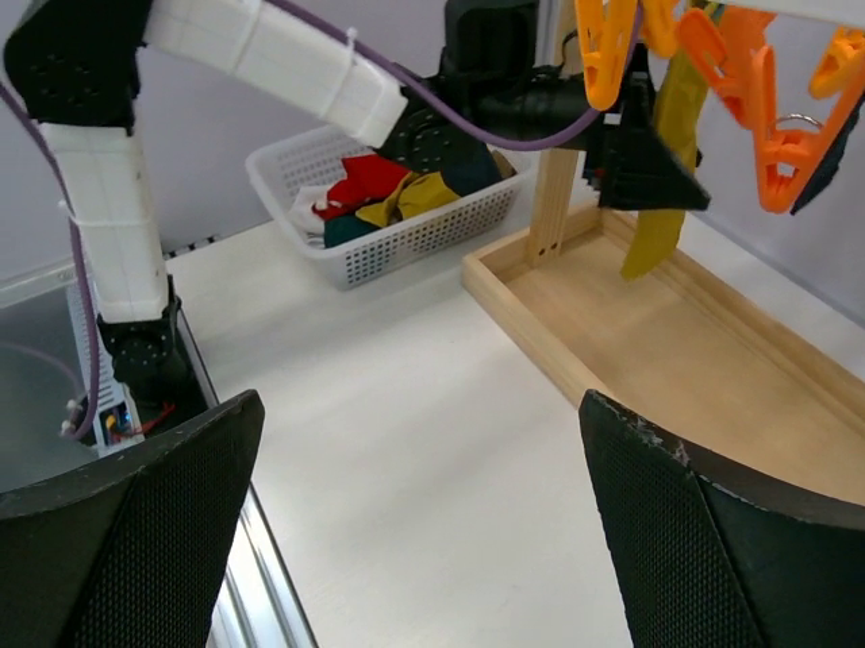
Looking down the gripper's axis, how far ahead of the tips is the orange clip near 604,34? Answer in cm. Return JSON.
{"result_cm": 23.3}
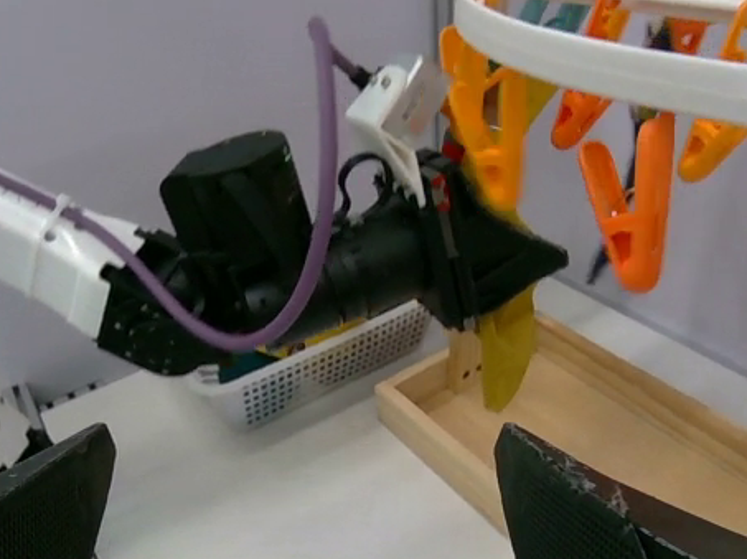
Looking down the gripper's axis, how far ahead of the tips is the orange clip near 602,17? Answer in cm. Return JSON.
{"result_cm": 23.4}
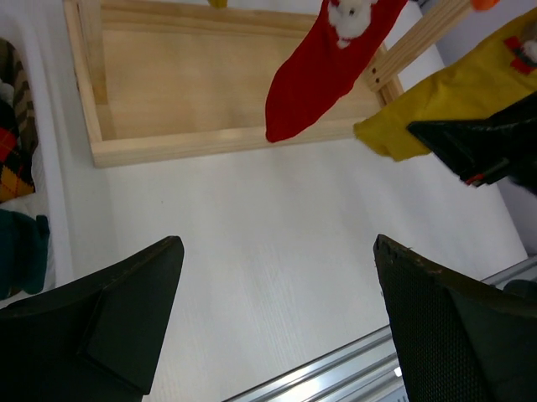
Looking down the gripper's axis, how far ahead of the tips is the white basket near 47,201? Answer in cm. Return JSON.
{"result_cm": 12.0}
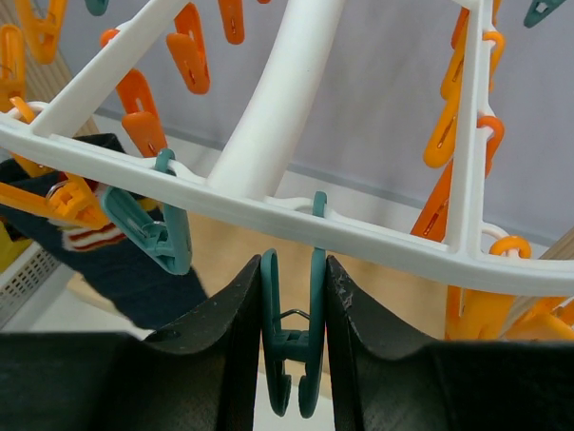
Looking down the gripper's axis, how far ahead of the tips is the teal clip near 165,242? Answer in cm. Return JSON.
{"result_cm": 1.2}
